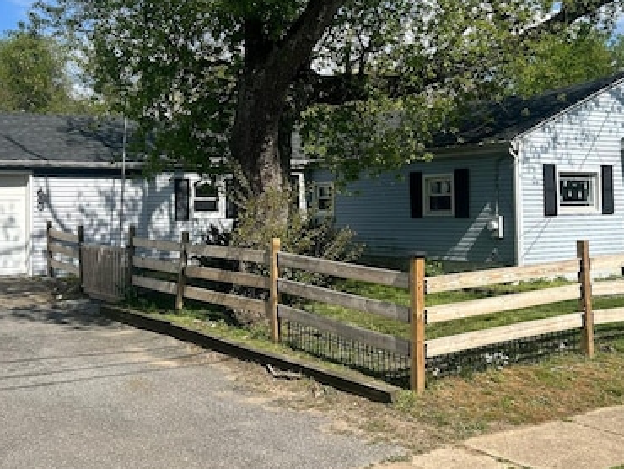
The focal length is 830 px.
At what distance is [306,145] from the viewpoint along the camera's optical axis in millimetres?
14621

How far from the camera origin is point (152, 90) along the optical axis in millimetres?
13096

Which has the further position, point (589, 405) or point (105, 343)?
point (105, 343)

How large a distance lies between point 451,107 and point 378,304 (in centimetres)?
661

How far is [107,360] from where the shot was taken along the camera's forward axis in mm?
9441

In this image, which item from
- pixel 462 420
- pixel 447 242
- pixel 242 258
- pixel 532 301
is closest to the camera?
pixel 462 420

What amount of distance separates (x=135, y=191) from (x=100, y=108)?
5.25m

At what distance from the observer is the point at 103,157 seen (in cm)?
1919

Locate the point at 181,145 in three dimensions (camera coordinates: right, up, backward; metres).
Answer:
(-2.18, 1.48, -13.72)

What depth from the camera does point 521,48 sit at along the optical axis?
14.5 metres

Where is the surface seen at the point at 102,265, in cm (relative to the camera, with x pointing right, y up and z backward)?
(-350, -51, -1384)

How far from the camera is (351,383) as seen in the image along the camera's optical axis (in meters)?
7.81

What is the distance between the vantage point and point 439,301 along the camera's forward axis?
12825mm

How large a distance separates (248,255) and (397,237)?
10081mm

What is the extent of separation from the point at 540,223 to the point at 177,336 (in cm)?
896

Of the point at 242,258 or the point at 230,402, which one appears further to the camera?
the point at 242,258

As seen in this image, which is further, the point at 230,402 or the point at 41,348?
the point at 41,348

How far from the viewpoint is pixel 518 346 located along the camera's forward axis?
9.15 m

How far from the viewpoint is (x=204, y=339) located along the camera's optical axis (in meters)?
9.99

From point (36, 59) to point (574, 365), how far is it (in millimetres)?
41326

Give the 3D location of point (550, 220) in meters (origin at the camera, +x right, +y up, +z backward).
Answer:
(4.85, 0.30, -16.93)

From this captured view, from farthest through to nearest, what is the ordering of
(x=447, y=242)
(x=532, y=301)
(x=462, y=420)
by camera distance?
(x=447, y=242)
(x=532, y=301)
(x=462, y=420)

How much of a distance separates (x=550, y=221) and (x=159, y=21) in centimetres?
892
